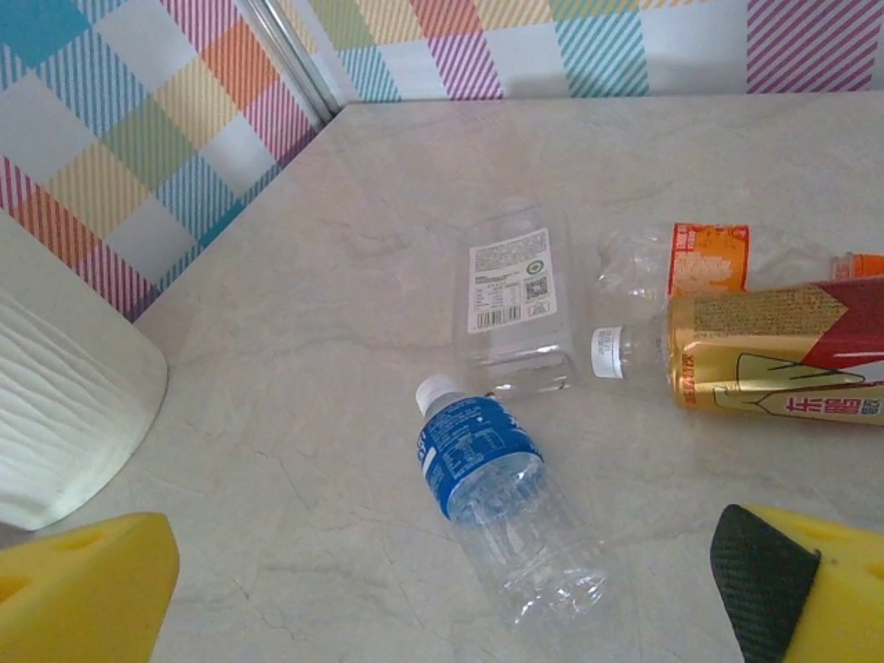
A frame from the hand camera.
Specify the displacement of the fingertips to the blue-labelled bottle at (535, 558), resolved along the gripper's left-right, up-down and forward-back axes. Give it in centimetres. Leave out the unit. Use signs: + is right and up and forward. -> 5.4, -17.5, 14.9
